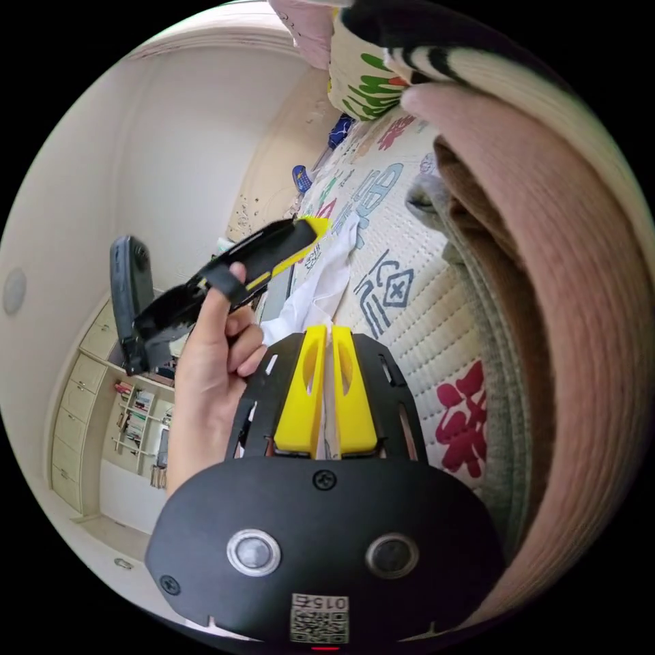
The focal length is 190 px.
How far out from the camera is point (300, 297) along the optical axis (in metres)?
0.499

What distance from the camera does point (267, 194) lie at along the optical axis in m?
2.386

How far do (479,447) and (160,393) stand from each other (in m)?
4.809

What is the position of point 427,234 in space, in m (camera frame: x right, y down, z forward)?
(0.112, -0.111, 0.185)

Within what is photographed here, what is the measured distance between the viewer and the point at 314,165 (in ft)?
6.712

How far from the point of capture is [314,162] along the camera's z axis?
80.36 inches

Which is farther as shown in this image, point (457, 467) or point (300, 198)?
point (300, 198)

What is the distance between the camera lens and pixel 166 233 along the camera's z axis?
2585 mm

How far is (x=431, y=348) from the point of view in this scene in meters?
0.153

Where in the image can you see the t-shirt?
(321, 286)

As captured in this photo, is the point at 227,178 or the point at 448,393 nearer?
the point at 448,393

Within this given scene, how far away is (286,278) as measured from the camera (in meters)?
0.857

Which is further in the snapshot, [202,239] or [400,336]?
[202,239]

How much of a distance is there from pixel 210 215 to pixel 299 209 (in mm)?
1847

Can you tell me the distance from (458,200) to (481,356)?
9.4 centimetres

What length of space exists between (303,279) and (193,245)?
11.970 ft

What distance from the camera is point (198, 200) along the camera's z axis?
2343mm

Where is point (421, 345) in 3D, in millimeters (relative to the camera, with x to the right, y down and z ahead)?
(84, 11, 162)
